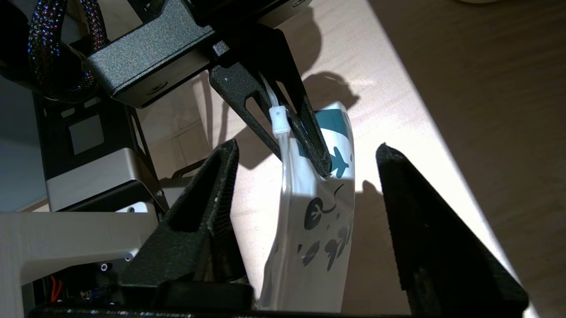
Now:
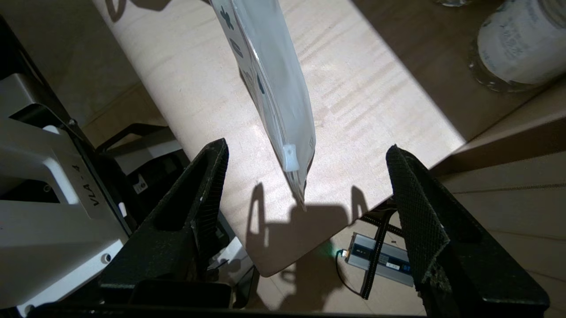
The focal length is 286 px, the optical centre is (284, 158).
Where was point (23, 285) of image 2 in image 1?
out of view
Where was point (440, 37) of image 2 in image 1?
out of view
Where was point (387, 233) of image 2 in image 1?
out of view
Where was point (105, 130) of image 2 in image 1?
[186, 148]
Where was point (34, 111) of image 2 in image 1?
[132, 185]
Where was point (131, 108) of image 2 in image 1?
hidden
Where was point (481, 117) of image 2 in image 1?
out of view
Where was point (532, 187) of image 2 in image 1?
out of view
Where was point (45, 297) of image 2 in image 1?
out of view
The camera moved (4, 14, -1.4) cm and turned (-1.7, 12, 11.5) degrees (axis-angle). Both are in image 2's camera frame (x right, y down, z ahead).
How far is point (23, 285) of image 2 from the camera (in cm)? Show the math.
In image 1: out of view, so can't triangulate
Depth: about 28.2 cm
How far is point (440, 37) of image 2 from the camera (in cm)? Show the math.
In image 1: out of view, so can't triangulate
Depth: about 25.1 cm
